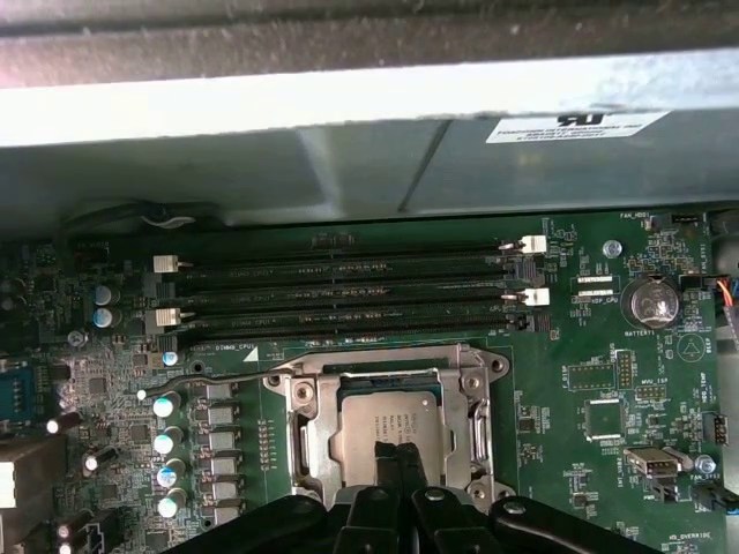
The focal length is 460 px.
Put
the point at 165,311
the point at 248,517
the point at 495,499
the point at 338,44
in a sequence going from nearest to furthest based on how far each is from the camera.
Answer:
the point at 338,44 < the point at 248,517 < the point at 165,311 < the point at 495,499

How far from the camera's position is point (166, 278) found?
0.590 feet

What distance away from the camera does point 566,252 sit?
0.19 m

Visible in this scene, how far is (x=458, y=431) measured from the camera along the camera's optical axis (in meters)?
0.18

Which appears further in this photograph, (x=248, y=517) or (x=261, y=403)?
(x=261, y=403)

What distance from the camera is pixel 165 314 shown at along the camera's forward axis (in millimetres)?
171

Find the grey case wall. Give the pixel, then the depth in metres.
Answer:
[348,104], 0.045 metres

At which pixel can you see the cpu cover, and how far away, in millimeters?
(308, 436), 185 millimeters

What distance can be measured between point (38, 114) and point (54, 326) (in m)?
0.18

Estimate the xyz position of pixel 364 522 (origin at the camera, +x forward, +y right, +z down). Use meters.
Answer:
(0.093, -0.001, 0.049)

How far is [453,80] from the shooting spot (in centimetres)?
4.4

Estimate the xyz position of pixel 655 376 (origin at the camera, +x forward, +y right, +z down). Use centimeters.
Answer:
(19.4, 12.3, 4.1)

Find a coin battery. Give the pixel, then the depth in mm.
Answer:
(647, 302), 188 mm

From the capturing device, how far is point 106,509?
0.19 metres

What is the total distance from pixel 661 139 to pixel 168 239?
0.17 meters

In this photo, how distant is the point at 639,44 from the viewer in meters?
0.04

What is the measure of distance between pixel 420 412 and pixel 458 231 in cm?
7.6

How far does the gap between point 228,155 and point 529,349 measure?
14.4 cm

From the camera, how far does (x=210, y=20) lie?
0.140 feet

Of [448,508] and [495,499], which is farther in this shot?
[495,499]
